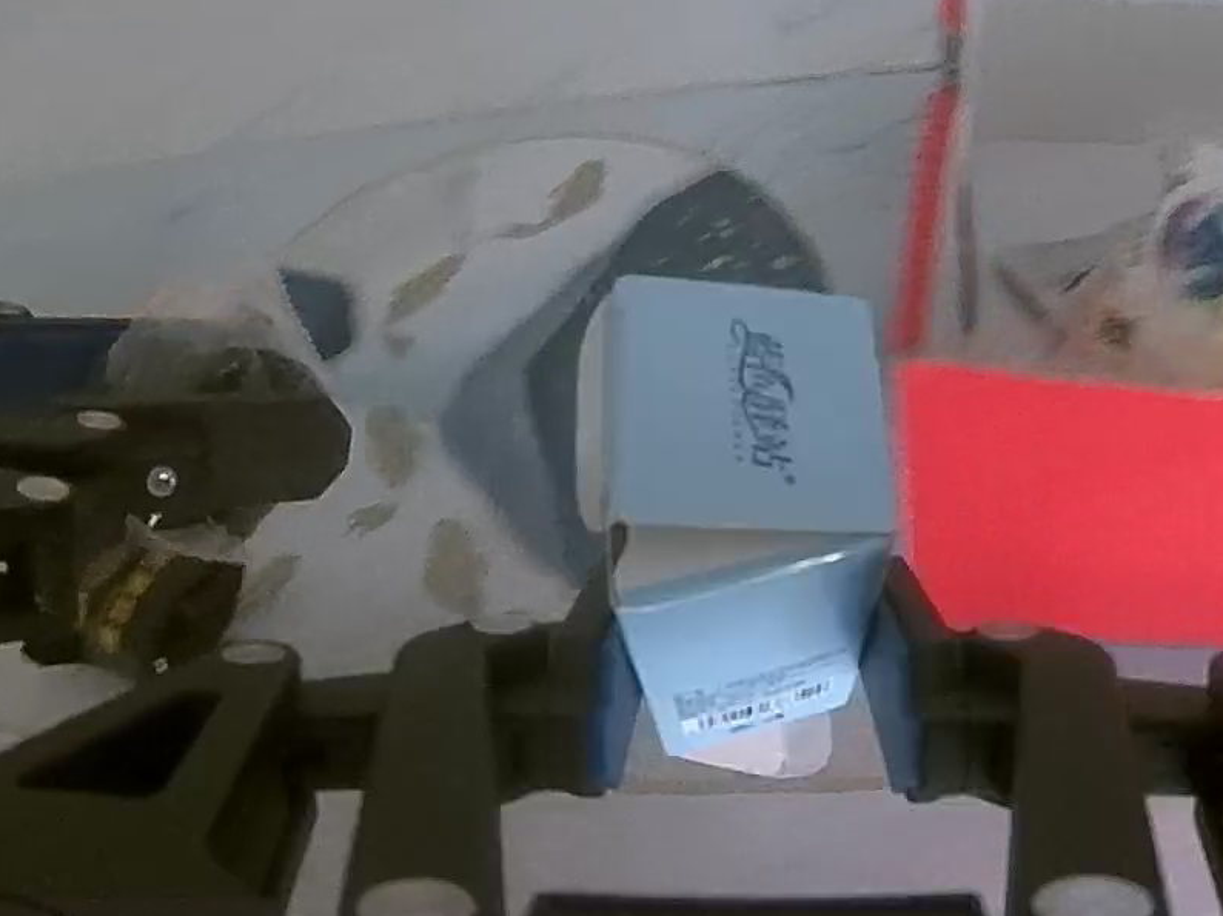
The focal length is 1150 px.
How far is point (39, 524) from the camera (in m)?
0.113
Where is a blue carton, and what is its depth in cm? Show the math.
Pixel: (746, 410)
Opposite edges: (602, 519), (894, 497)
Size in pixels = √((894 - 602)² + (519 - 497)²) = 293 px
Real size ≈ 2.8 cm
Distance from the camera = focal length × real size / size in pixels = 1150 × 2.8 / 293 = 11.0 cm
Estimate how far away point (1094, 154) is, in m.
0.409
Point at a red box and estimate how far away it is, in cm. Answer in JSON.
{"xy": [1122, 13], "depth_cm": 37.2}
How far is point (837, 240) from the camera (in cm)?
40.2
